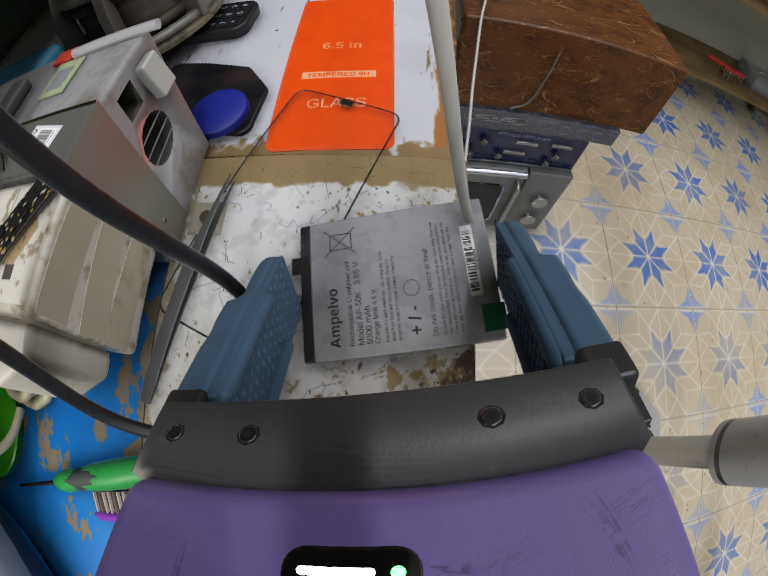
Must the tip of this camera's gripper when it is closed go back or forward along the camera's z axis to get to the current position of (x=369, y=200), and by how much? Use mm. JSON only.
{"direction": "forward", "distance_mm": 33}

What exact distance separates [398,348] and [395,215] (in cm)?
5.9

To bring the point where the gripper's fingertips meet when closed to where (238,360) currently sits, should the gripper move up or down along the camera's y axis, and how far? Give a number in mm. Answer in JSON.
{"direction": "down", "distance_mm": 28}

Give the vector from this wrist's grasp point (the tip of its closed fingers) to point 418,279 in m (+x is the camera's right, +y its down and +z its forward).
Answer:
(0.011, 0.004, 0.006)

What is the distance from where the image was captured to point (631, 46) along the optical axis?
47.1cm

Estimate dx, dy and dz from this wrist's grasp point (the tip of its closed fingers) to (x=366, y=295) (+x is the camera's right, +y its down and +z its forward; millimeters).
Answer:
(-11, 11, 7)

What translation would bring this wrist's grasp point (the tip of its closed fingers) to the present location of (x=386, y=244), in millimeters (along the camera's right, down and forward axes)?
(-2, -11, 13)

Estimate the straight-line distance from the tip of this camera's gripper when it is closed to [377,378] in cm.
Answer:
4.7

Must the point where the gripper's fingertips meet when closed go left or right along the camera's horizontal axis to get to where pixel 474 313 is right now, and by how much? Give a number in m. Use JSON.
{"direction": "right", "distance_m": 0.033}

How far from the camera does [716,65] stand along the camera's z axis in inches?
41.96

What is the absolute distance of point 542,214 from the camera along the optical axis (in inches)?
37.75

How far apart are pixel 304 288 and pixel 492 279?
0.08m

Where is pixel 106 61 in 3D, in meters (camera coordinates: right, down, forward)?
(-0.116, -0.095, 0.111)

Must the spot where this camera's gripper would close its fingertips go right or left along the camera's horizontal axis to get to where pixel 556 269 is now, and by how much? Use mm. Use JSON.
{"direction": "right", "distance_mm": 48}

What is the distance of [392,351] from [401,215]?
0.06 metres

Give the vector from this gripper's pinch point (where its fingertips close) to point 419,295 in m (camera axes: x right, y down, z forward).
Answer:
(0.011, 0.011, 0.004)

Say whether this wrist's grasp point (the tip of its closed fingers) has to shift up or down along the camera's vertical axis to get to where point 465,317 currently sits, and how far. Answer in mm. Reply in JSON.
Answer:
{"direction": "down", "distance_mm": 20}

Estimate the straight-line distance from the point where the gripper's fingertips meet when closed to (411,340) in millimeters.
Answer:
30

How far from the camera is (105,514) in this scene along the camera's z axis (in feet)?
0.41

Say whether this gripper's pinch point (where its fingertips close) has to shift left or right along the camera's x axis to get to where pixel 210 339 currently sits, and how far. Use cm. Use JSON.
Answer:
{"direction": "left", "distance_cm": 5.7}
